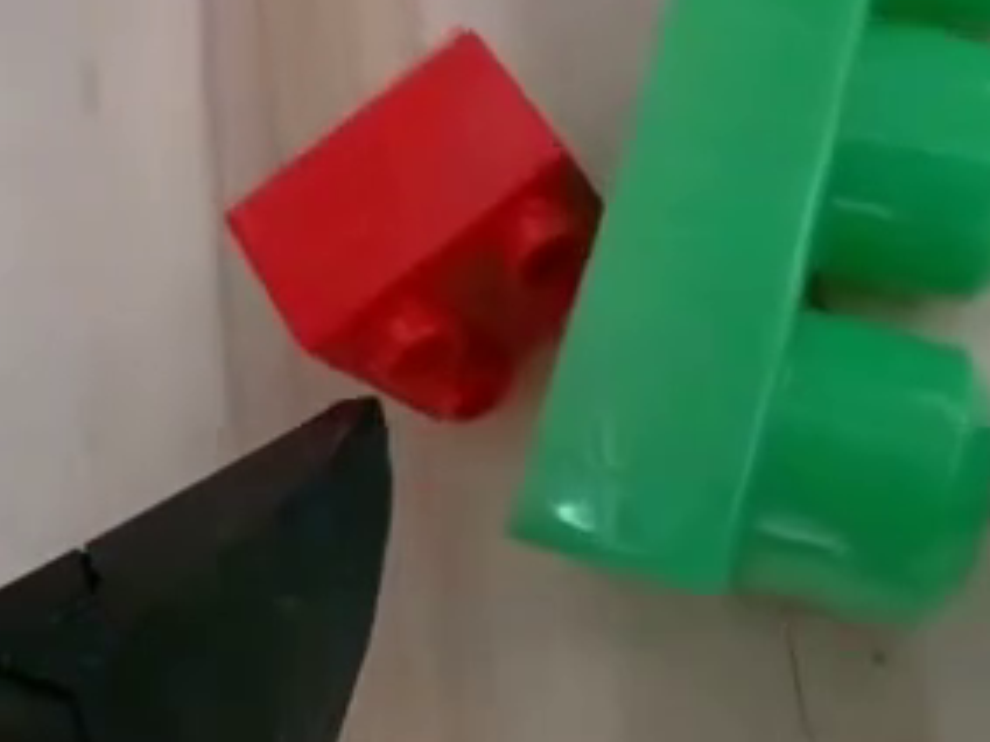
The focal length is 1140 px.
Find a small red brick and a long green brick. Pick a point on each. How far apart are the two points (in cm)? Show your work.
Small red brick: pixel (411, 222), depth ≈ 11.1 cm
Long green brick: pixel (823, 138), depth ≈ 10.3 cm
Difference in the image plane ≈ 4.0 cm
Depth difference = 11.1 - 10.3 = 0.8 cm
Distance = sqrt(difference in the image plane^2 + depth difference^2) = sqrt(4.0^2 + 0.8^2) = 4.1 cm
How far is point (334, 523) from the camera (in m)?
0.090
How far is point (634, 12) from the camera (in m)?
0.152
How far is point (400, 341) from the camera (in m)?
0.112
